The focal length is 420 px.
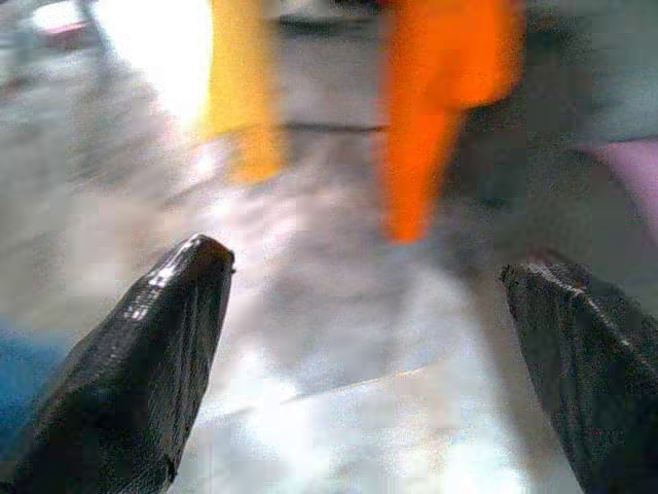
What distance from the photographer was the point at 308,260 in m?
0.959

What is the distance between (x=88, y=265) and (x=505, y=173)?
0.933 meters

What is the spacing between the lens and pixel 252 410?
761 millimetres

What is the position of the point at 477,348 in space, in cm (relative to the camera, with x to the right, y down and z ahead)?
(31.1, 21.8, 86.7)

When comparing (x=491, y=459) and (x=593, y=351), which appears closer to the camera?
(x=593, y=351)

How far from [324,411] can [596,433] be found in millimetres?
757

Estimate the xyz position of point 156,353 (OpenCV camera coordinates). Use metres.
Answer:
(-0.026, 0.017, 0.063)

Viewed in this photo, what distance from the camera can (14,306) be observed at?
32.26 inches

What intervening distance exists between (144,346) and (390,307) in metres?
0.862

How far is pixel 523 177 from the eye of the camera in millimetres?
842

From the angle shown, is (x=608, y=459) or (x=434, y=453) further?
(x=434, y=453)

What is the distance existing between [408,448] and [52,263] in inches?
32.06

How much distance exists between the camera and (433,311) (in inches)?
35.72

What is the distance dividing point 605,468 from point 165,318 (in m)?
0.076

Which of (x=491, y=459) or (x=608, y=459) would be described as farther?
(x=491, y=459)

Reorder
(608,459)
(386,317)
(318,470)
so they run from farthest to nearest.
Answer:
(386,317), (318,470), (608,459)

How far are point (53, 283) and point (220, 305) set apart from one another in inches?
37.02

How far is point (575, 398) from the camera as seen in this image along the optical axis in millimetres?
75

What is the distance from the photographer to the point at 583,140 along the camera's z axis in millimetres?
739

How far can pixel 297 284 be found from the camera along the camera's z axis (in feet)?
3.000

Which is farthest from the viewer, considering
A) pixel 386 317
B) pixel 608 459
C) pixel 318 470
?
pixel 386 317

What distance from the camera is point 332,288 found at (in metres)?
0.915

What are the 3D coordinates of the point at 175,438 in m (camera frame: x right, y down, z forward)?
(-0.027, 0.035, 0.074)
